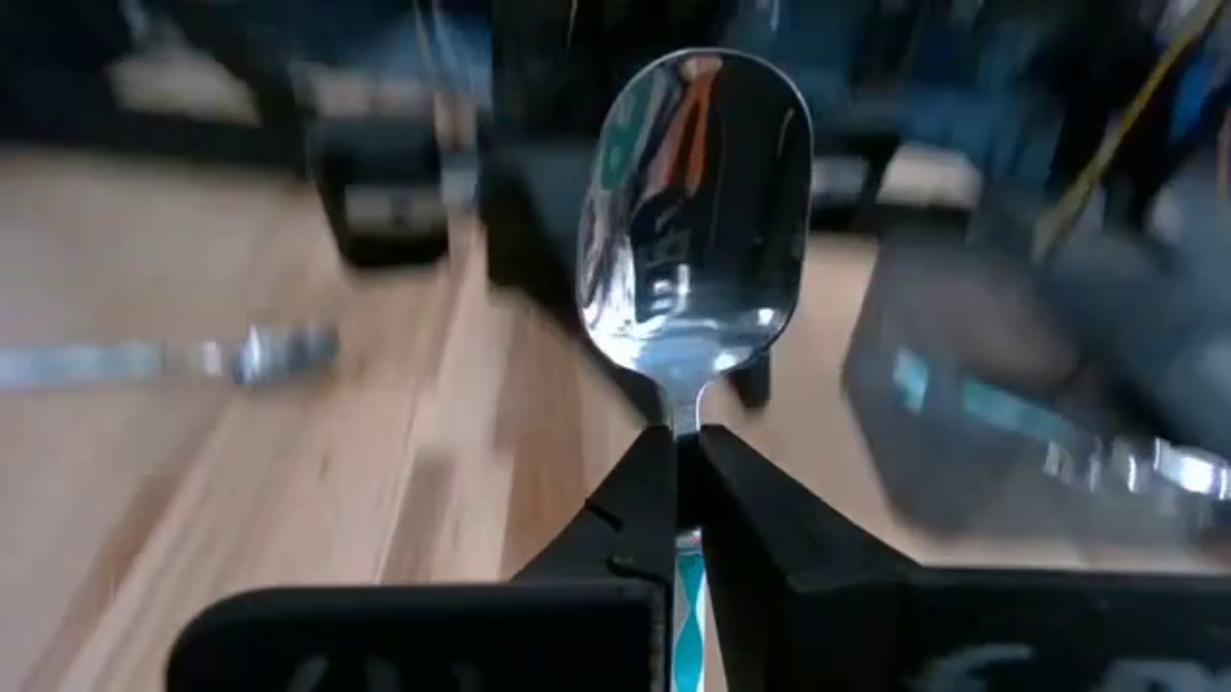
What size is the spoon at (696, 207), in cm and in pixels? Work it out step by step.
True size ≈ 5.8 cm
Opposite edges: (669, 422), (716, 49)
Apparent size = √((716 - 669)² + (422 - 49)²) = 376 px
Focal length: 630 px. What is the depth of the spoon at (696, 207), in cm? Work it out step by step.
Distance = focal length × true size / apparent size = 630 × 5.8 / 376 = 9.7 cm
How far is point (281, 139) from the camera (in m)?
0.446
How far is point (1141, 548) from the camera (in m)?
0.294
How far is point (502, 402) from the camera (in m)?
0.309
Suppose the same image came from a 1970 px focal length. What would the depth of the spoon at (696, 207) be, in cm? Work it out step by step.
Distance = focal length × true size / apparent size = 1970 × 5.8 / 376 = 30.4 cm
